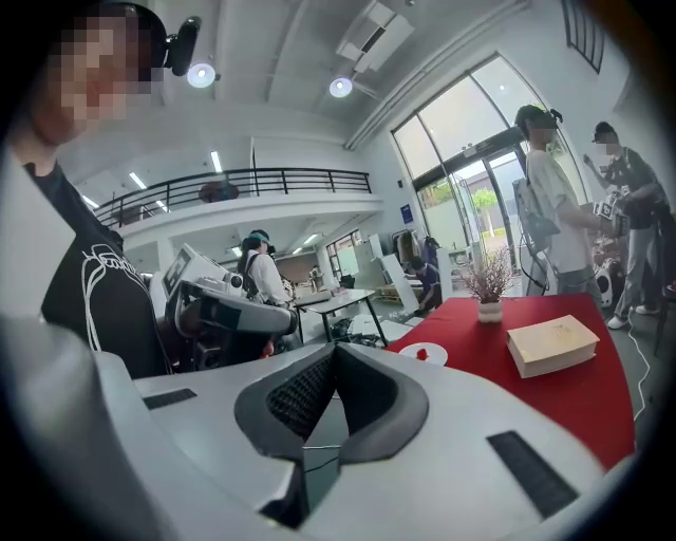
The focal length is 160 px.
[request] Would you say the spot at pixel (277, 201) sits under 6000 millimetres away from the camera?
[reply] Yes.
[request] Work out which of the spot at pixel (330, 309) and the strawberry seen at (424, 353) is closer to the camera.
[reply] That's the strawberry seen at (424, 353).
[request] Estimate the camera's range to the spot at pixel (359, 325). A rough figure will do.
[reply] The camera is 241 centimetres from the spot at pixel (359, 325).
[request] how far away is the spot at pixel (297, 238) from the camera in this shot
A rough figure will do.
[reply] 522 centimetres or so.
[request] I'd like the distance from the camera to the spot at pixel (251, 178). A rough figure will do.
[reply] About 320 centimetres.
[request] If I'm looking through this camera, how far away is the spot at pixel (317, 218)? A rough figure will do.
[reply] Roughly 404 centimetres.
